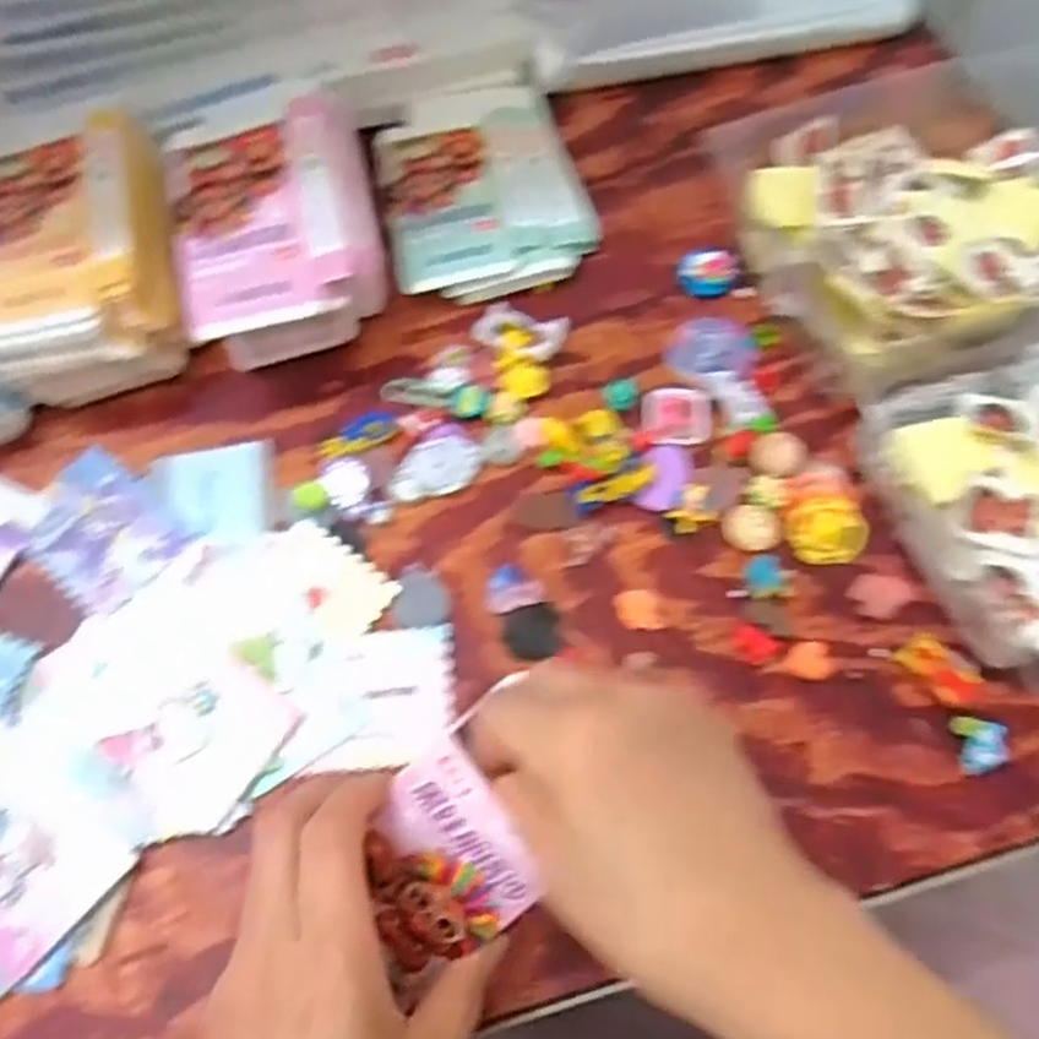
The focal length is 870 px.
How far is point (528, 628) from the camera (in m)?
0.404
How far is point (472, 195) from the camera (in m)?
0.508
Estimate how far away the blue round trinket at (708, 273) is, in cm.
49.1
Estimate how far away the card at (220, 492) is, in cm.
45.0
